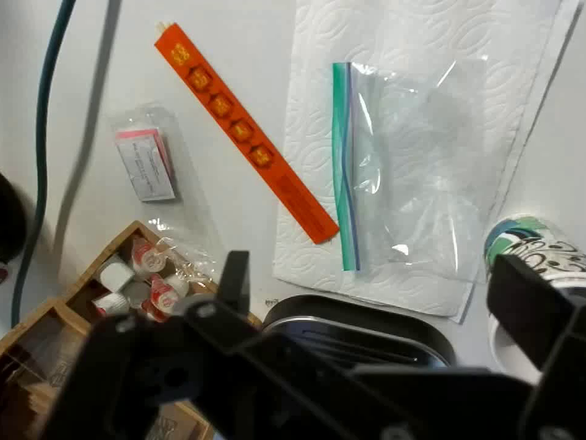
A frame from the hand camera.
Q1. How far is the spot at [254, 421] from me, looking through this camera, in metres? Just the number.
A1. 0.100

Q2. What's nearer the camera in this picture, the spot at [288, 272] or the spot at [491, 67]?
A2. spot at [491, 67]

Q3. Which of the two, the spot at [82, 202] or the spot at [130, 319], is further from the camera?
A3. spot at [82, 202]

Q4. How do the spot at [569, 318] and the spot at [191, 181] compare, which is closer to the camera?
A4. spot at [569, 318]

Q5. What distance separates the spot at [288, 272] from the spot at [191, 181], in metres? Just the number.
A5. 0.128

